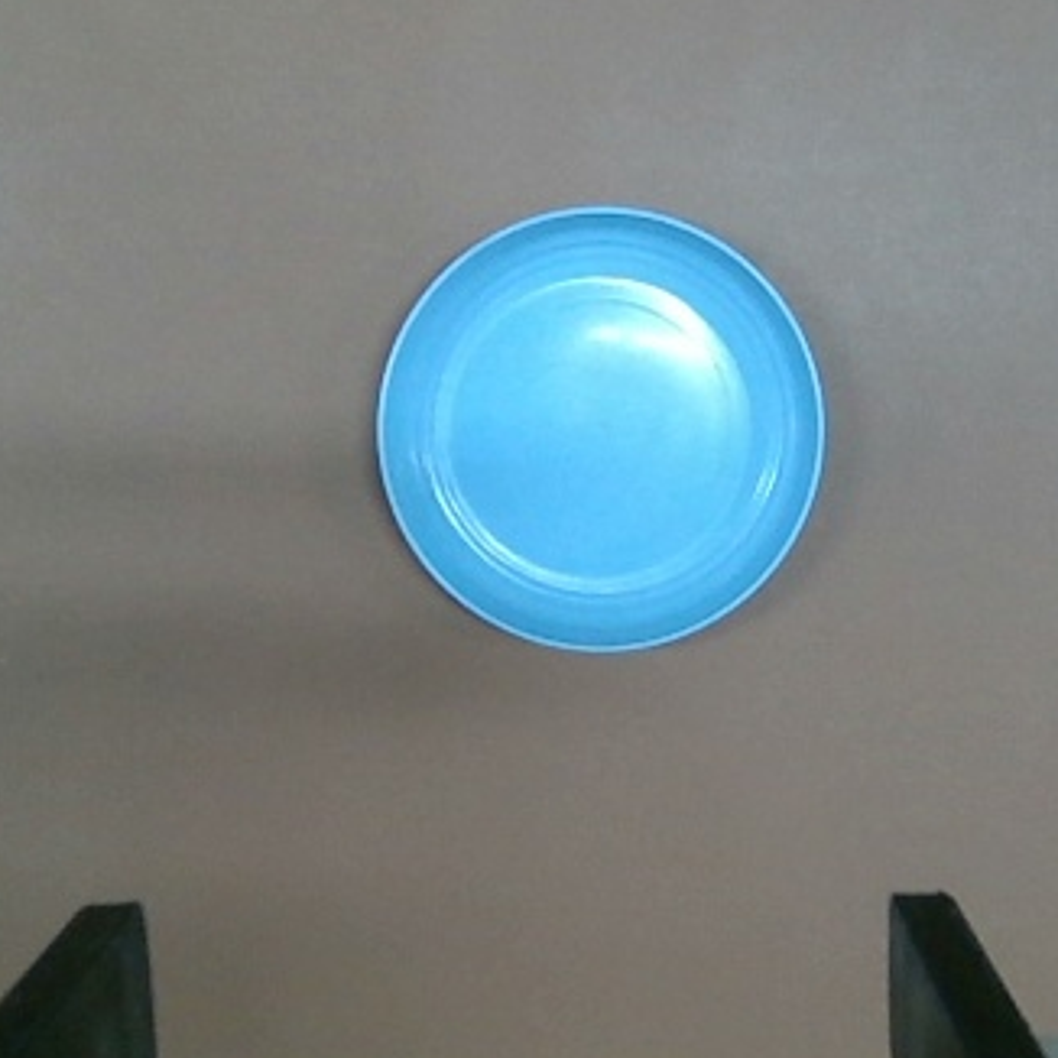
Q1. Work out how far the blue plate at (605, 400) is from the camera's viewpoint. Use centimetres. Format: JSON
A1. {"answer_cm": 57}

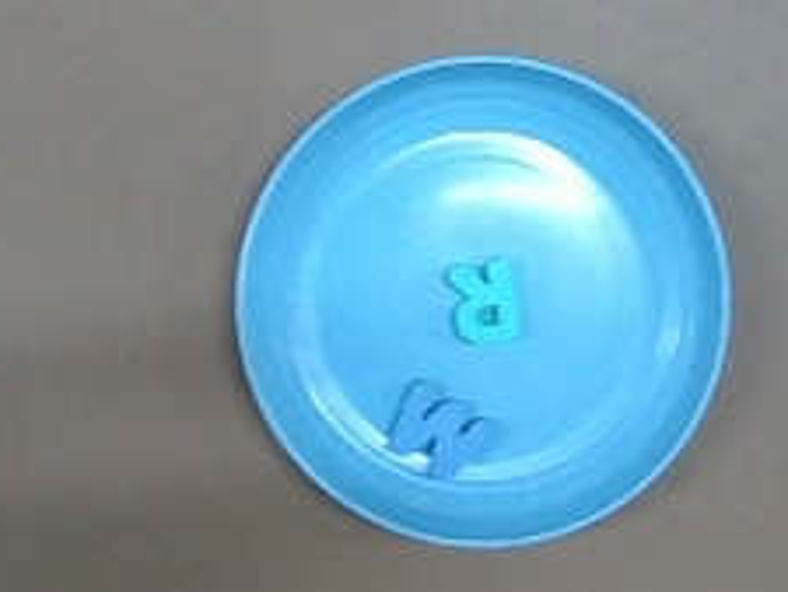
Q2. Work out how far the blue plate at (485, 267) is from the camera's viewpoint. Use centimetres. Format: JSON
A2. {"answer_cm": 56}

